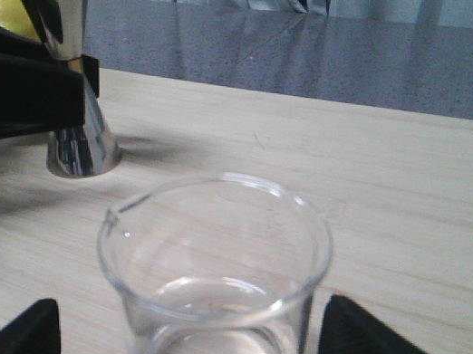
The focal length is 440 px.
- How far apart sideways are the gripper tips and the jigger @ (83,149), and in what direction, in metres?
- Left: 0.06 m
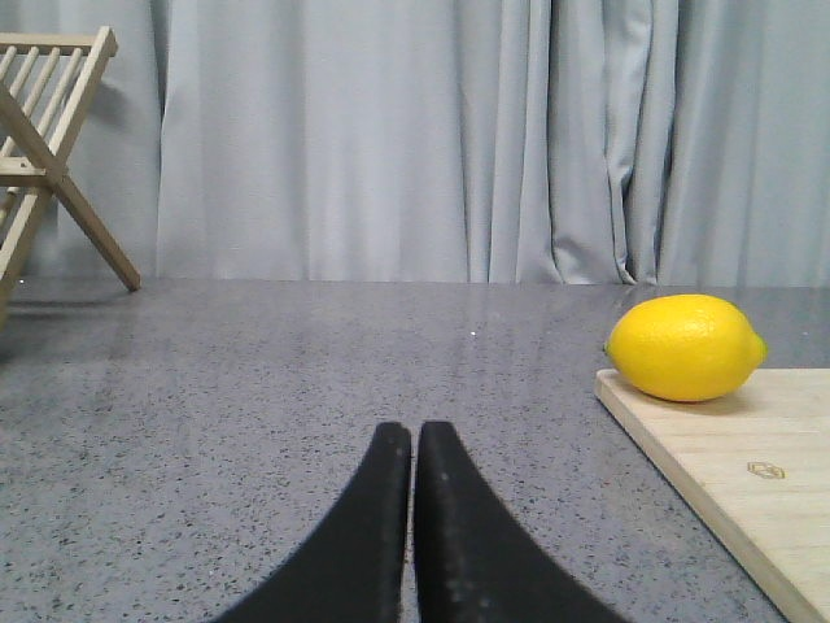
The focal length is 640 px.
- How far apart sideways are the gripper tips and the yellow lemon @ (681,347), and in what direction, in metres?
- Right: 0.16 m
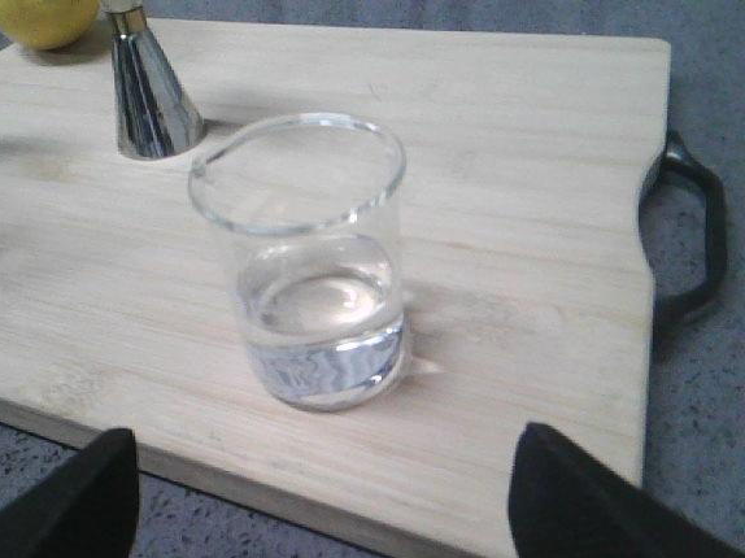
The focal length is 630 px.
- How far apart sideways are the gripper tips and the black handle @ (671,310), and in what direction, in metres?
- Right: 0.10 m
